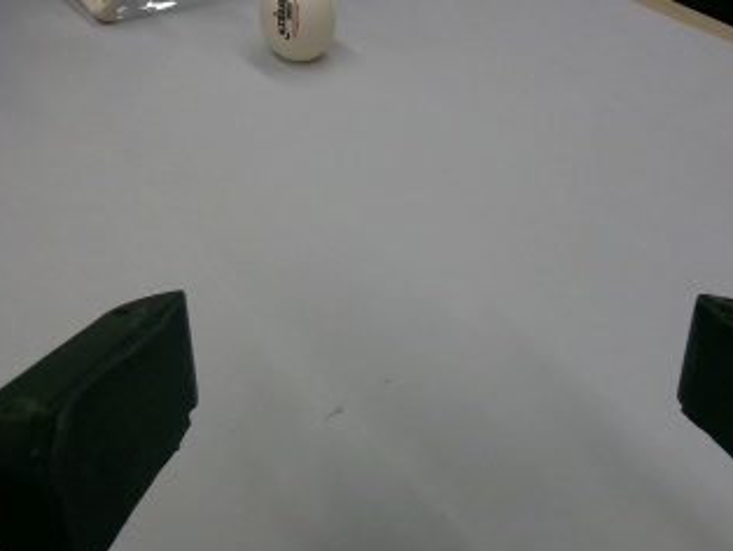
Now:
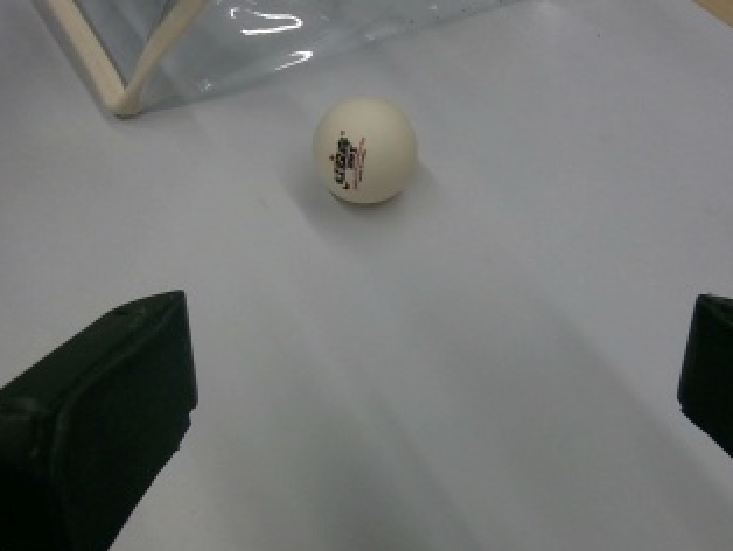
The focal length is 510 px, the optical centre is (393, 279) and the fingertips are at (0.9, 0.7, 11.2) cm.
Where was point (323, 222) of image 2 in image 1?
[272, 83]
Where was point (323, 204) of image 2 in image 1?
[270, 64]
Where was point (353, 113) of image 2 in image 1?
out of view
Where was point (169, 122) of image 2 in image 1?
[142, 25]
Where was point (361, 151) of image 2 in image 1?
[295, 5]
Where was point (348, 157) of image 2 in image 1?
[287, 10]
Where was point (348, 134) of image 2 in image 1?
out of view
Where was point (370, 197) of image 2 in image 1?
[306, 51]
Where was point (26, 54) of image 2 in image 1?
out of view
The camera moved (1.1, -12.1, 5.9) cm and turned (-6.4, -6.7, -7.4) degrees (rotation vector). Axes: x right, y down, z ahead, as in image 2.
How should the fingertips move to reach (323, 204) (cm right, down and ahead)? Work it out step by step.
Same point in image 1: (270, 64)
Lens distortion: small
Without the rotation = (270, 64) rotated by (6.4, 6.7, 7.4) degrees = (360, -13)
Parallax in y = -13 - 204 = -217 px
Pixels from centre = -13 - 279 = -292 px
Depth = (focal length * move down - pixels from centre * move ahead) / parallax = (510 * (-12.1) - (-292) * 5.9) / (-217) = (-6171 - (-1722.8)) / (-217) = -4448.2 / (-217) = 20.5 cm
Right of the camera = (x - centre x) * depth / focal length = (323 - 393) * 20.5 / 510 = -2.8 cm
Down from the camera = (y - centre y) * depth / focal length = (204 - 279) * 20.5 / 510 = -3.0 cm
Offset = (right, down, depth) - fingertips = (-2.8, -3.0, 20.5) - (0.9, 0.7, 11.2) = (-3.7, -3.7, 9.3) cm
Between the fingers? no
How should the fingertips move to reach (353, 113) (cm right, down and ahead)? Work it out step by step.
Same point in image 1: out of view, so can't triangulate
Depth by eye: about 18.0 cm
Right of the camera = (x - centre x) * depth / focal length = (353 - 393) * 18.0 / 510 = -1.4 cm
Down from the camera = (y - centre y) * depth / focal length = (113 - 279) * 18.0 / 510 = -5.9 cm
Offset = (right, down, depth) - fingertips = (-1.4, -5.9, 18.0) - (0.9, 0.7, 11.2) = (-2.3, -6.6, 6.8) cm
Between the fingers? no
